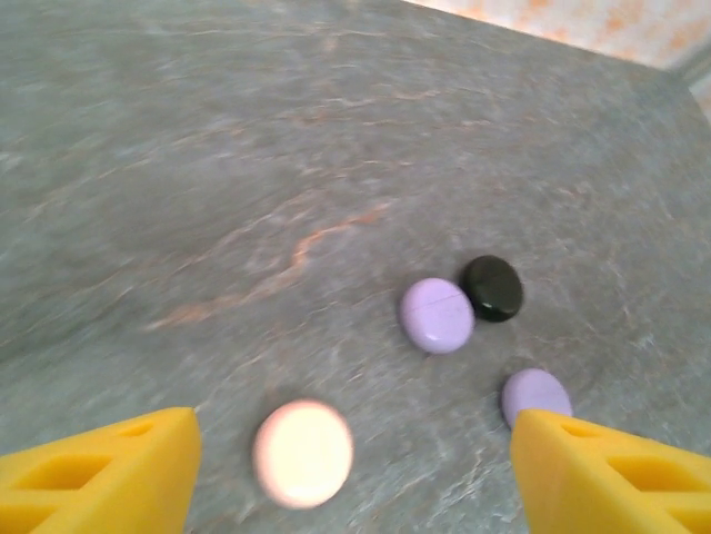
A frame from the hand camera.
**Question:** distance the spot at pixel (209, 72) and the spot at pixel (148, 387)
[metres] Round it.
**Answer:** around 0.22 metres

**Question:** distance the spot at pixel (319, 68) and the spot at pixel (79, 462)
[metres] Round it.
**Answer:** around 0.34 metres

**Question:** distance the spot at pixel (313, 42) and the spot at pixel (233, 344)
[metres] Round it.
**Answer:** around 0.26 metres

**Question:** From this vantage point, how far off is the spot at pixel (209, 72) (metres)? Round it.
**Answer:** around 0.31 metres

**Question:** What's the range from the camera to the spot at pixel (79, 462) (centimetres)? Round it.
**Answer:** around 7 centimetres

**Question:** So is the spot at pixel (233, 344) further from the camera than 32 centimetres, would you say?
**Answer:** no

